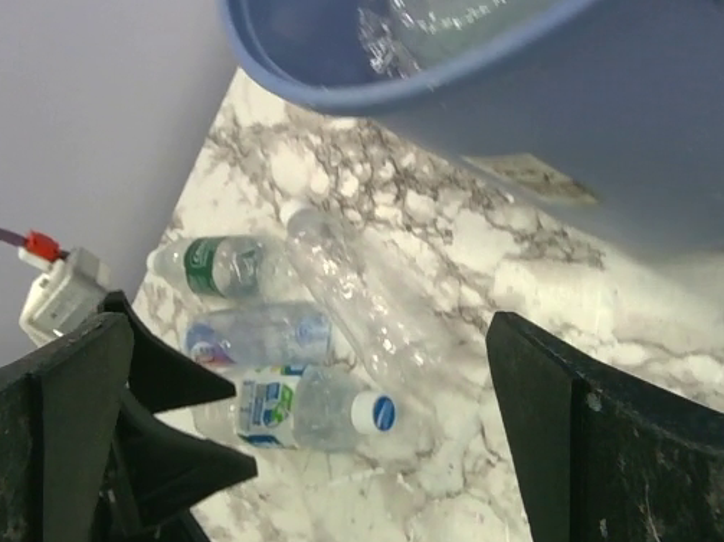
If you crop this photo a little at a time from the top edge, which of the labelled bottle at (229, 266) or the white cap at (373, 410) gets cut off first?
Answer:
the labelled bottle
If this photo were rotated a quarter turn clockwise, would the labelled bottle at (229, 266) end up above or below the white cap at (373, 410)?
Answer:
above
